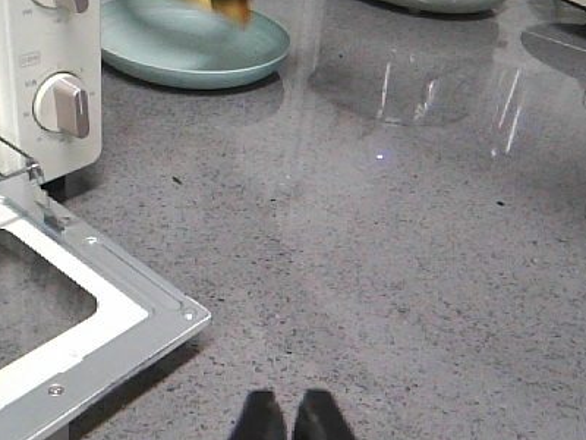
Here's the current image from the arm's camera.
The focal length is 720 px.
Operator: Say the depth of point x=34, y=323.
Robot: Depth: 38.2 cm.
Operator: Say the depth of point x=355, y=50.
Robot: Depth: 76.5 cm.
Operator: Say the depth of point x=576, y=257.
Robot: Depth: 50.1 cm.
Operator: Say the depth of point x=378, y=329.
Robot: Depth: 41.7 cm.
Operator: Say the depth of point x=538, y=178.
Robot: Depth: 58.5 cm.
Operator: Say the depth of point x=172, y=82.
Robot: Depth: 63.7 cm.
